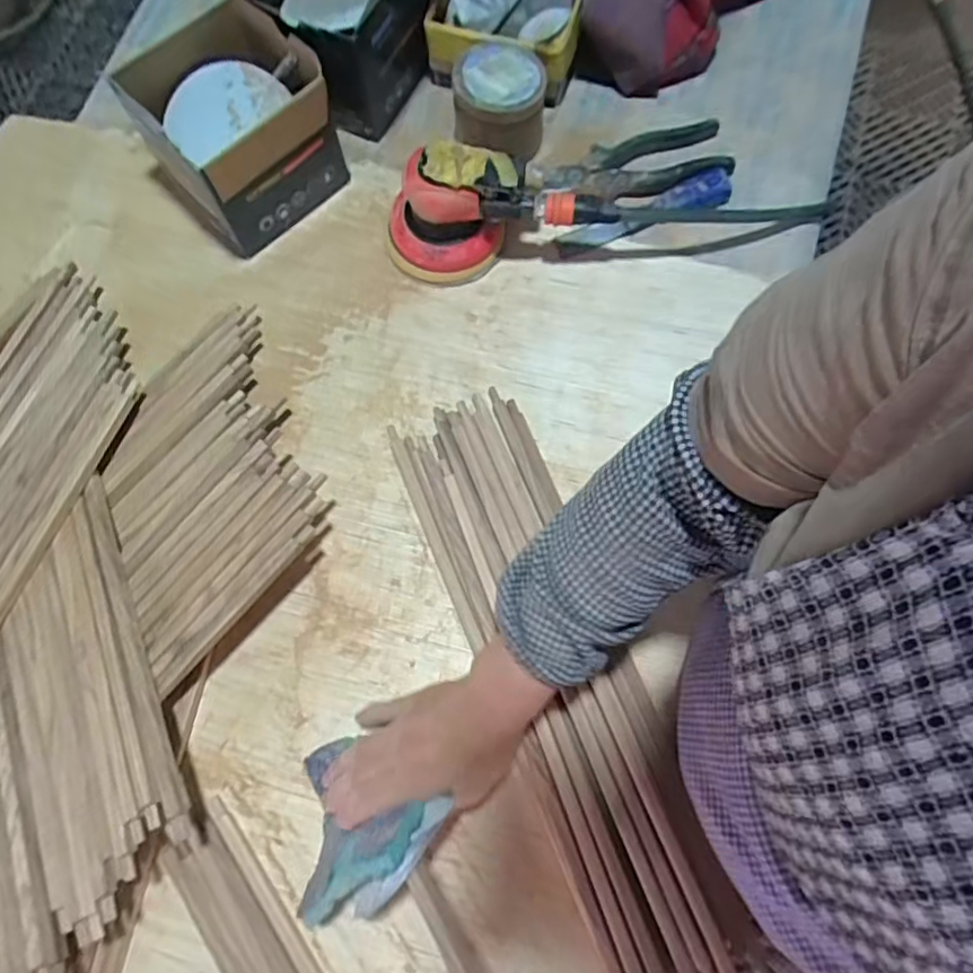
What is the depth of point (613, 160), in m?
0.62
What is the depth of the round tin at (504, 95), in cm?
63.1
